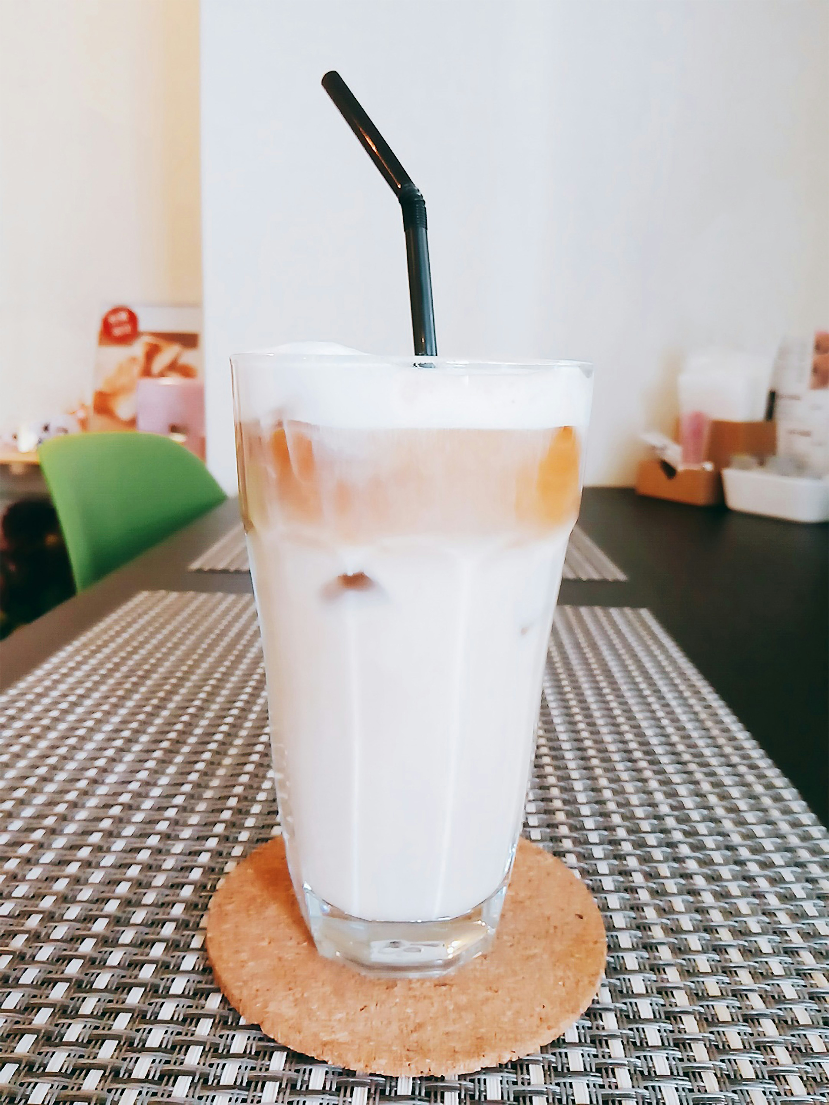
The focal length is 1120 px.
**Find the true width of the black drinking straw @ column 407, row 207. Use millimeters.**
6mm

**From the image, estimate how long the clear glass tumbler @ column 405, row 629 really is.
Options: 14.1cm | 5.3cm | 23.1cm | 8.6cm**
14.1cm

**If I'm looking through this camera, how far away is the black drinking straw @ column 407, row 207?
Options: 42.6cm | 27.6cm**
27.6cm

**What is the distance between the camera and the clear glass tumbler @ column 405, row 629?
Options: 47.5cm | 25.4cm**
25.4cm

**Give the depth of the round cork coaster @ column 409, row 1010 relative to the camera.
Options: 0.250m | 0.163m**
0.250m

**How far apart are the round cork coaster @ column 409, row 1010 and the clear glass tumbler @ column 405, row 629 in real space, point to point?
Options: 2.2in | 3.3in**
3.3in

